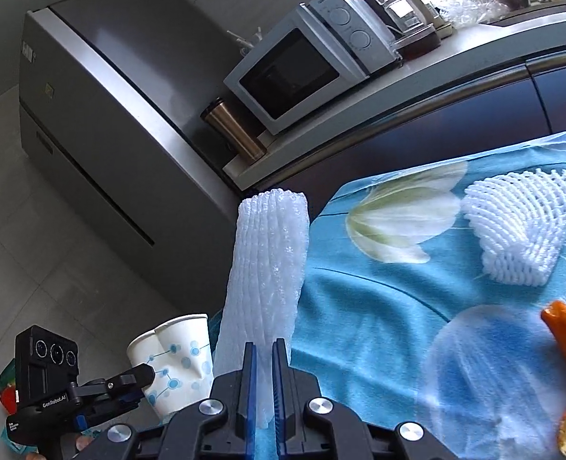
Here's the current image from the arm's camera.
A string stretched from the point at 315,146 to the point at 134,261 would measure 112 cm.
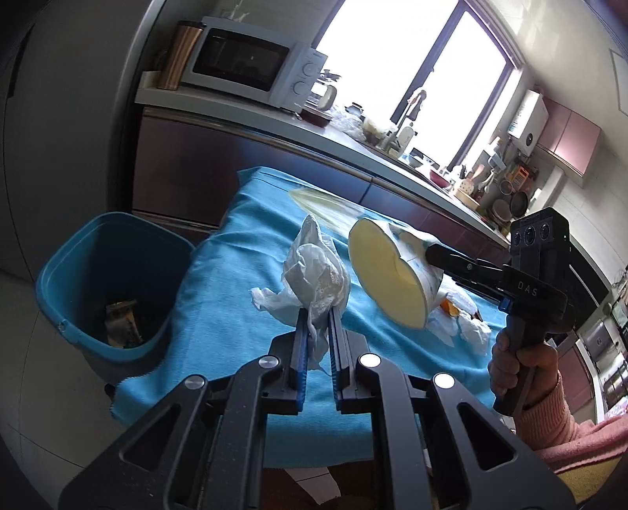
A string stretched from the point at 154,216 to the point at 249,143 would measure 37 cm.
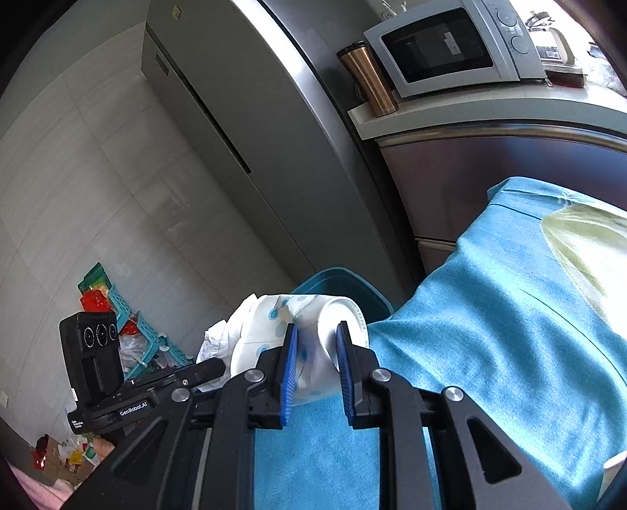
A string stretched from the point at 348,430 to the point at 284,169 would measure 74 cm.
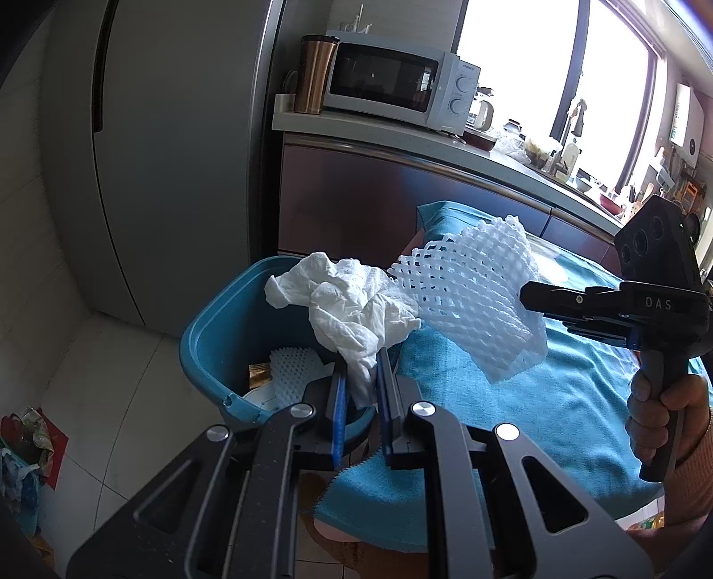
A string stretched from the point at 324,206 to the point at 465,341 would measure 57 cm.
